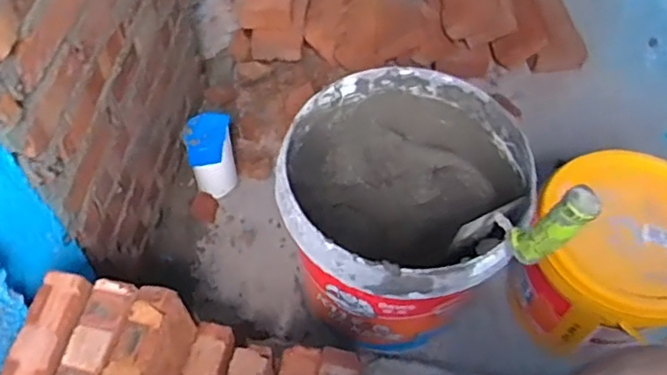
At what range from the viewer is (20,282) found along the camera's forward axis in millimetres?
651

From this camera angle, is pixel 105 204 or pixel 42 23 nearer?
pixel 42 23

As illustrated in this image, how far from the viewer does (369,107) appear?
93.6 centimetres

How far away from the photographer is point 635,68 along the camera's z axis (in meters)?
1.353

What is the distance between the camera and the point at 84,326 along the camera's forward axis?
0.621 metres

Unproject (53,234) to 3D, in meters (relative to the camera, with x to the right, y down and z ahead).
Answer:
(-0.338, 0.057, 0.704)

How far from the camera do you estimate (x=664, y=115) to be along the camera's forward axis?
48.69 inches

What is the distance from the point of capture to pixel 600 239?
32.41 inches

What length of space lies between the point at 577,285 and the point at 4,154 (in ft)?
2.275

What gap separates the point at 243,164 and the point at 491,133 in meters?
0.497

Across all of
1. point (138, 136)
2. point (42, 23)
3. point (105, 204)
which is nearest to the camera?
point (42, 23)

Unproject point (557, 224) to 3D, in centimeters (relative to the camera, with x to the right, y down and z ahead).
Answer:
(21.8, 3.7, 61.0)

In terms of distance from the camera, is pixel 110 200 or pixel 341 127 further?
pixel 341 127

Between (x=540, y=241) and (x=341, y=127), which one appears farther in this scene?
(x=341, y=127)

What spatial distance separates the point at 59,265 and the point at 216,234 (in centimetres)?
36.3

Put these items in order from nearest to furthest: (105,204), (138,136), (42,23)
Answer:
1. (42,23)
2. (105,204)
3. (138,136)

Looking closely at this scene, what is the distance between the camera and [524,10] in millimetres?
1290

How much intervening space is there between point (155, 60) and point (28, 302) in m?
0.439

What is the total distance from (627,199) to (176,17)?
2.453 ft

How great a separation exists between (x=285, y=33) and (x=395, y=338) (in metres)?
0.676

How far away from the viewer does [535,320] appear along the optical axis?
947mm

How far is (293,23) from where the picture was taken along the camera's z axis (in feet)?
4.103

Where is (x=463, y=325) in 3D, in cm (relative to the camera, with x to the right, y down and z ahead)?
(22.1, 23.8, 105.3)
